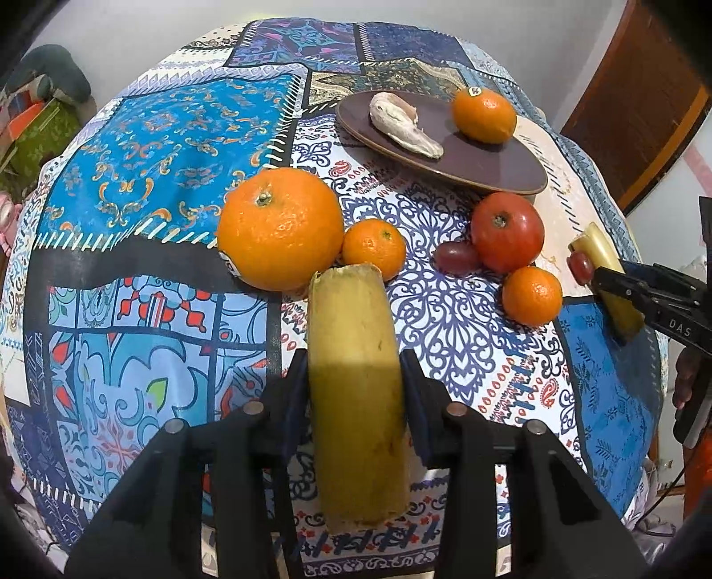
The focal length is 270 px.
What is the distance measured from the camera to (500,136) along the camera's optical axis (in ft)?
0.668

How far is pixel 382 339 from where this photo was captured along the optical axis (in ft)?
0.337

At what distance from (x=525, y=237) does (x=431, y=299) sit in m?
0.064

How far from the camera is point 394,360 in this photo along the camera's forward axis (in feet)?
0.330

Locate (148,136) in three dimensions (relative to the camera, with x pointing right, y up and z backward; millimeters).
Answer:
(-172, 124, -151)

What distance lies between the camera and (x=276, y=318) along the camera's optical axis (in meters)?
0.130

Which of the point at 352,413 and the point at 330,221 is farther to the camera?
the point at 330,221

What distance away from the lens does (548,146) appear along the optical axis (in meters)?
0.254

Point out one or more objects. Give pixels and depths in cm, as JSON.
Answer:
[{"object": "red tomato", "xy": [507, 232], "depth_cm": 12.9}, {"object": "small mandarin", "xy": [374, 247], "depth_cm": 12.8}, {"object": "patchwork cloth", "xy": [151, 147], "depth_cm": 14.8}, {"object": "sticker", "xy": [475, 92], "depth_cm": 18.8}, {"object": "dark grape", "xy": [456, 257], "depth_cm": 14.7}]

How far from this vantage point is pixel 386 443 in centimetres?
8.5

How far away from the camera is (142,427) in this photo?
89mm

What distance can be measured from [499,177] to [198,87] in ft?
1.121

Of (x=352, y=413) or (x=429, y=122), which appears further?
(x=429, y=122)

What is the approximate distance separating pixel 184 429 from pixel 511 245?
0.538ft

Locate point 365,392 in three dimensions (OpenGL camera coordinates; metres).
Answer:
(0.003, -0.037, -0.091)

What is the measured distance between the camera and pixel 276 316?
0.131 meters

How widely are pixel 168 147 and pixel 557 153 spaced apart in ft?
1.382

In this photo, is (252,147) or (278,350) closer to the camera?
(278,350)
